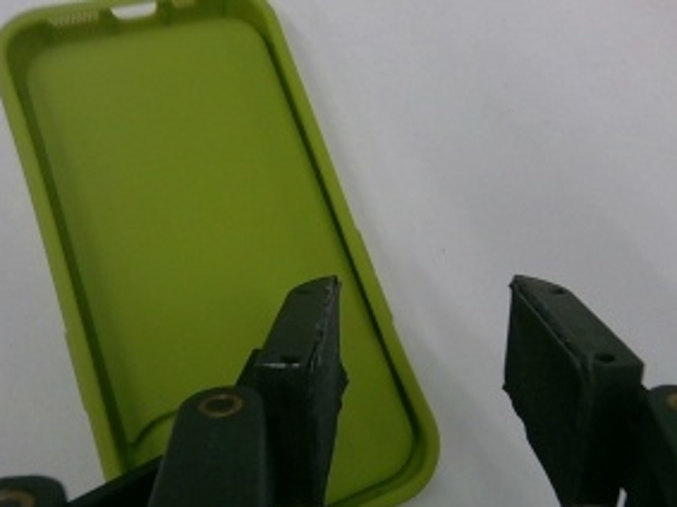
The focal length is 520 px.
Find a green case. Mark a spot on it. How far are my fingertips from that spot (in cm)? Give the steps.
Where the fingertips would meet: pixel (423, 316), depth ≈ 11.2 cm
Green case: pixel (194, 218), depth ≈ 14.2 cm
Forward = object depth - fingertip depth = 14.2 - 11.2 = 3.0 cm
Right of the fingertips ≈ -6.0 cm
Down from the fingertips ≈ -2.5 cm
Total distance = √(forward² + right² + down²) = √(3.0² + (-6.0)² + (-2.5)²) = 7.2 cm
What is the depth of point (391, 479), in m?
0.135
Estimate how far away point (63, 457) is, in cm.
12.5
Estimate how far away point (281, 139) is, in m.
0.152
